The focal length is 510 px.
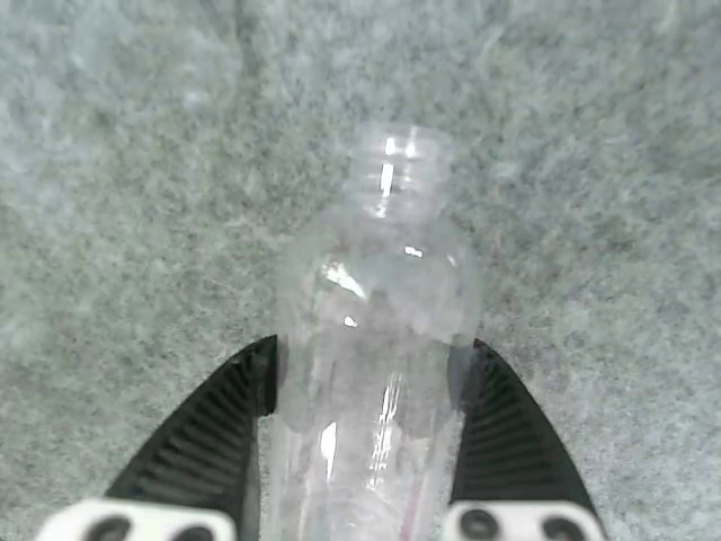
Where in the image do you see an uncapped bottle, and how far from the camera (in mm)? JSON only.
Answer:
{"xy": [377, 259], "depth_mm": 115}

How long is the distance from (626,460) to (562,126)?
0.326 feet

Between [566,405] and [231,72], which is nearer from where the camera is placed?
[231,72]

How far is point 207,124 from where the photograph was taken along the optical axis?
0.361 ft

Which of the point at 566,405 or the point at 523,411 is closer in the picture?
the point at 523,411

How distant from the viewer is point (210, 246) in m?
0.122

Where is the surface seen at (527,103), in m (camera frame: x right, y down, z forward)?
(0.032, -0.035, 0.106)

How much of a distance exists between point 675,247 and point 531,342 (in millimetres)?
40

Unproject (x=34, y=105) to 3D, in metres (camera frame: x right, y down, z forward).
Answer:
(-0.072, -0.036, 0.109)

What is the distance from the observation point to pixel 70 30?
0.103m

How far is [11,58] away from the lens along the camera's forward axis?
105 mm

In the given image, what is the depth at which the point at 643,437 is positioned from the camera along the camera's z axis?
5.65 inches

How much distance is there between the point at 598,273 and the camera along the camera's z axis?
0.402 feet

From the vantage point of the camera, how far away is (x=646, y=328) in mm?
129

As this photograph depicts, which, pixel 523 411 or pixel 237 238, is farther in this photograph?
pixel 237 238

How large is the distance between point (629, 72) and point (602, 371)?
74 millimetres

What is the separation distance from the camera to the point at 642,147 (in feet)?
0.359

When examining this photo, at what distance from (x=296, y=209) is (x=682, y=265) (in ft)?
0.302
